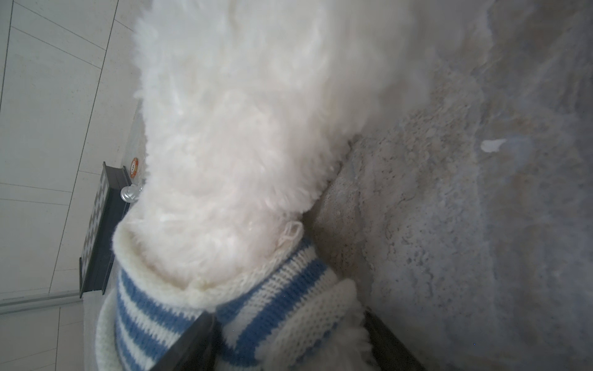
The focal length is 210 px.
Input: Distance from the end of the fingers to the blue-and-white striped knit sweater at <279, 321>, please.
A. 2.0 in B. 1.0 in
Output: B.
